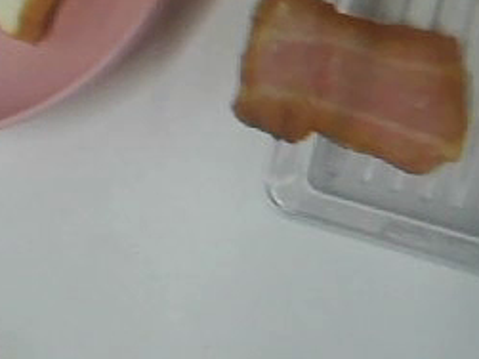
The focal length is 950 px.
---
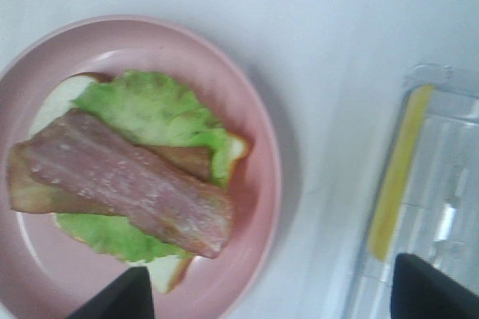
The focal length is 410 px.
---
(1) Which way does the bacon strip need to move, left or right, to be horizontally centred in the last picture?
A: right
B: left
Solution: A
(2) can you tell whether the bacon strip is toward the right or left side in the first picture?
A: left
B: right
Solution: B
